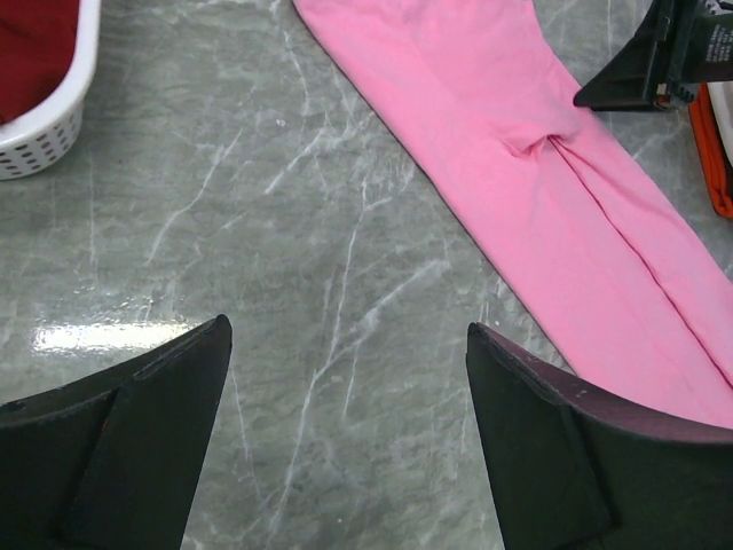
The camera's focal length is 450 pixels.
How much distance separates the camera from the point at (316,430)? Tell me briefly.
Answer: Somewhere near 32.5cm.
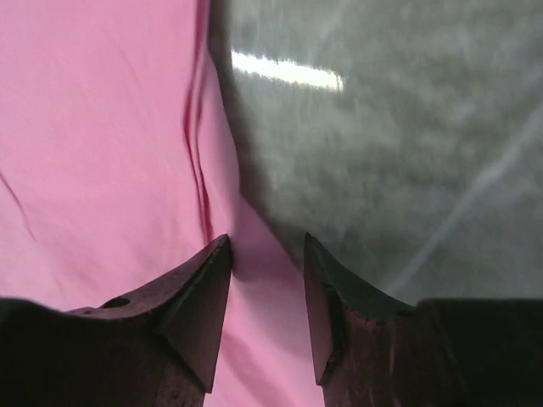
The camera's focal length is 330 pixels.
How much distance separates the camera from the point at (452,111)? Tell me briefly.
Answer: Somewhere near 11.5cm.
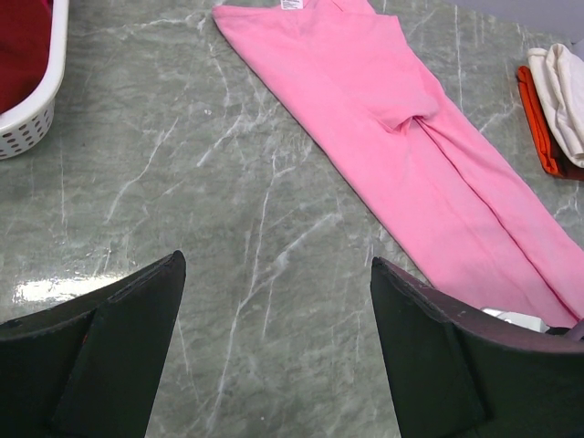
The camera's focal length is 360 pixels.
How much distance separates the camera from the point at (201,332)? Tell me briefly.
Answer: Somewhere near 32.3cm.
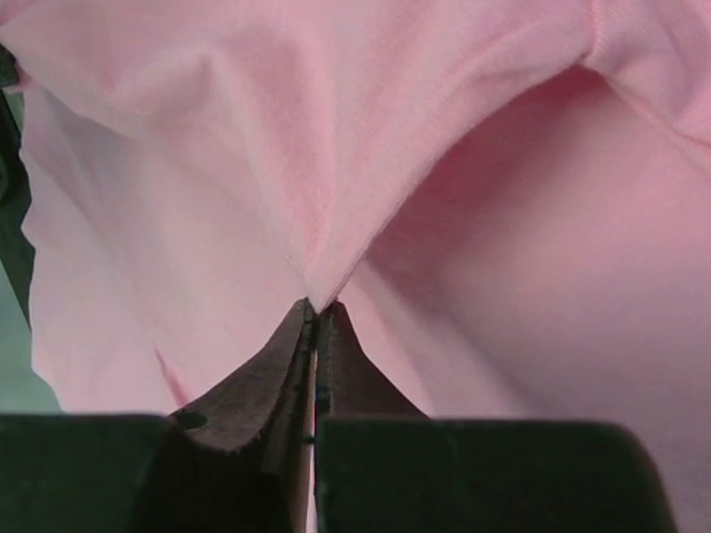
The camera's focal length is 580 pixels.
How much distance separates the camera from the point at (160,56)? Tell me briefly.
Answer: Somewhere near 17.8cm.
